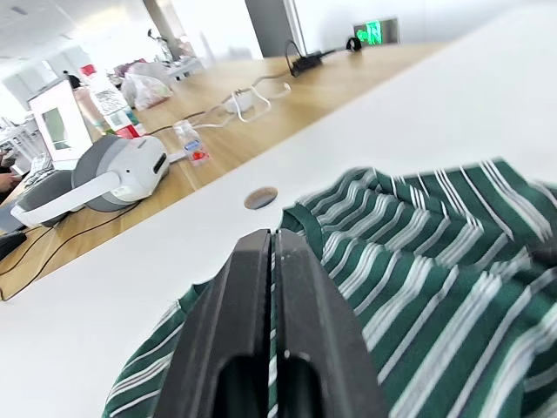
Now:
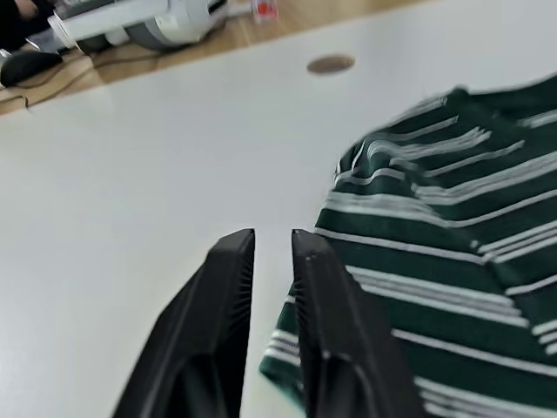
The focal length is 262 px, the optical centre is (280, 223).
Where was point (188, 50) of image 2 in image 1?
[144, 204]
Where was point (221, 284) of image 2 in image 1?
on the gripper
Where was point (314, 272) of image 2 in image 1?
on the gripper
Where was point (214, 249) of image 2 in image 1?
on the gripper
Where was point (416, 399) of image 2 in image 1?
on the gripper
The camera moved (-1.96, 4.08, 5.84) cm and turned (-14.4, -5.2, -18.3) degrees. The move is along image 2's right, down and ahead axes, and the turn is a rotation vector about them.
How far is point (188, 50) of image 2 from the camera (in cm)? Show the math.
Same point in image 1: (144, 204)
Lens distortion: small
Corrected for the turn = (144, 204) rotated by (14.4, 5.2, 18.3) degrees = (188, 98)
Disparity in y = 98 - 50 = 48 px
Pixels from centre = 98 - 223 = -125 px
Depth = (focal length * move down - pixels from centre * move ahead) / disparity = (262 * 4.08 - (-125) * 5.84) / 48 = (1068.96 - (-730)) / 48 = 1798.96 / 48 = 37.5 cm
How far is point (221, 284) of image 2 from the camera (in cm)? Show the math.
Same point in image 1: it moves with the camera, so can't triangulate
Estimated depth ≈ 6.3 cm
